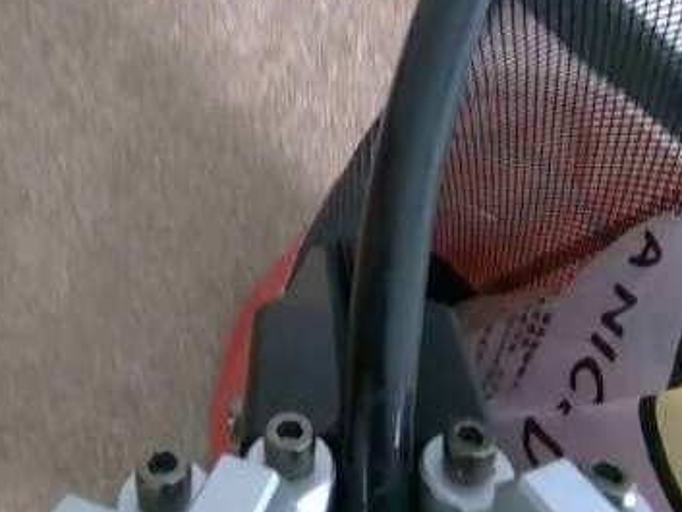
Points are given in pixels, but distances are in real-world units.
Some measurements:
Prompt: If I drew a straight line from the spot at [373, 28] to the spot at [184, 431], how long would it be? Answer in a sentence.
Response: The distance separating the spot at [373, 28] and the spot at [184, 431] is roughly 23.0 centimetres.

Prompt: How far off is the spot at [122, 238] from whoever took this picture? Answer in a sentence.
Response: Looking through the camera, the spot at [122, 238] is about 33.1 centimetres away.

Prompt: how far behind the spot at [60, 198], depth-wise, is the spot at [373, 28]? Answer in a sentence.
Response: Measured from the camera, the spot at [373, 28] sits behind the spot at [60, 198] by 10.1 centimetres.

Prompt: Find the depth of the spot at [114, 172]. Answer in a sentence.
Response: The distance between the lens and the spot at [114, 172] is 33.4 centimetres.

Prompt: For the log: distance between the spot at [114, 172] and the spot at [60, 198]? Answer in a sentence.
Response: The direct distance between the spot at [114, 172] and the spot at [60, 198] works out to 3.0 centimetres.

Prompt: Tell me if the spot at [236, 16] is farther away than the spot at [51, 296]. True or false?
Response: true

